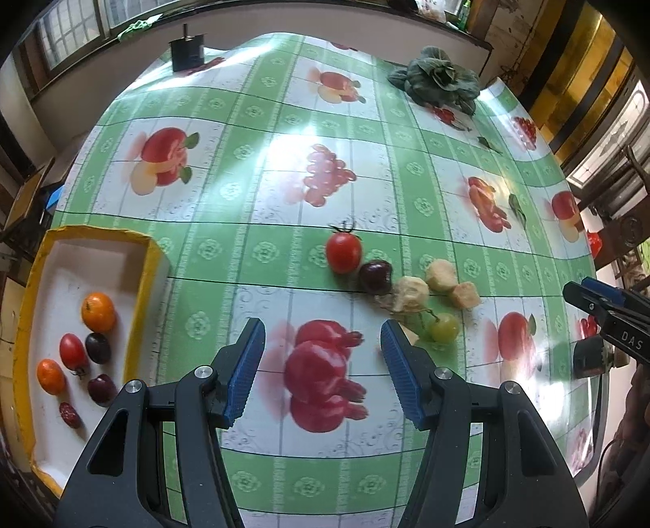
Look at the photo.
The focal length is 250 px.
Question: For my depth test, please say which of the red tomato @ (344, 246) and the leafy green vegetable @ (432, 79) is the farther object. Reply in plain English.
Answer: Given the red tomato @ (344, 246) and the leafy green vegetable @ (432, 79), the farther one from the lens is the leafy green vegetable.

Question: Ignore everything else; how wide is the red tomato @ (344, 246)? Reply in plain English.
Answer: Measured across, the red tomato @ (344, 246) comes to 28 mm.

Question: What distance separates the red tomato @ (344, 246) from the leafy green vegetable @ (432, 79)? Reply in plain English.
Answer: The actual distance between the red tomato @ (344, 246) and the leafy green vegetable @ (432, 79) is close to 378 mm.

